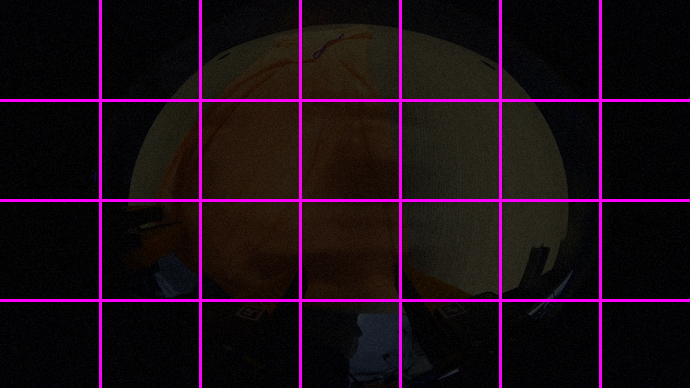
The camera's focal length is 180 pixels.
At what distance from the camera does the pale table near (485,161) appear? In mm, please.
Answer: The camera is separated from the pale table near (485,161) by 141 mm.
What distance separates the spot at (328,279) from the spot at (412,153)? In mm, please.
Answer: The distance separating the spot at (328,279) and the spot at (412,153) is roughly 147 mm.
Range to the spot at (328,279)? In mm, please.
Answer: Seen from the camera, the spot at (328,279) lies at a depth of 130 mm.
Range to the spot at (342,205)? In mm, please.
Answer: The spot at (342,205) is at a depth of 135 mm.
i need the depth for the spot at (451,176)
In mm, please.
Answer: The estimated depth of the spot at (451,176) from the camera is 141 mm.
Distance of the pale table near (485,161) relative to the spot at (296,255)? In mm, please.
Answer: Straight-line distance, the spot at (296,255) to the pale table near (485,161): 218 mm.
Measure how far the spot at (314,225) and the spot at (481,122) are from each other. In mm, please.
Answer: The spot at (314,225) and the spot at (481,122) sit about 241 mm from each other.
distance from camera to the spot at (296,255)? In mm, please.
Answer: The spot at (296,255) has a depth from the camera of 131 mm.
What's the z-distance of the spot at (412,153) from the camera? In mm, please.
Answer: From the lens, the spot at (412,153) is about 146 mm away.
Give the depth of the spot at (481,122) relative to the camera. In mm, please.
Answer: Along the camera's viewing axis, the spot at (481,122) is 150 mm out.
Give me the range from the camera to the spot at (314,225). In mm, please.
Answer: The spot at (314,225) lies at roughly 133 mm from the camera.
